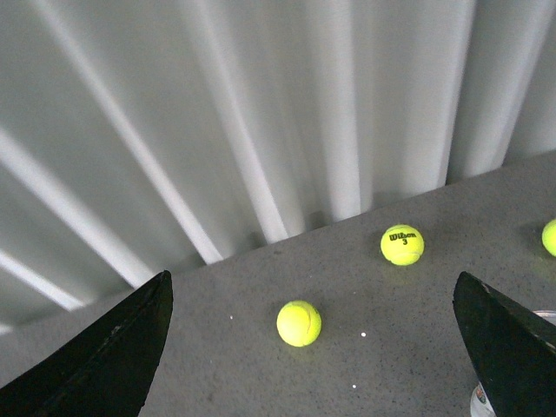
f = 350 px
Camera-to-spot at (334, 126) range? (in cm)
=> 53.7 cm.
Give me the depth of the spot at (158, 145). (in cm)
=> 48.9 cm.
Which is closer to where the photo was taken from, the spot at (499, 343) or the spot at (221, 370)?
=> The spot at (499, 343).
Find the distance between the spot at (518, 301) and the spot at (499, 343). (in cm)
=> 53.1 cm.
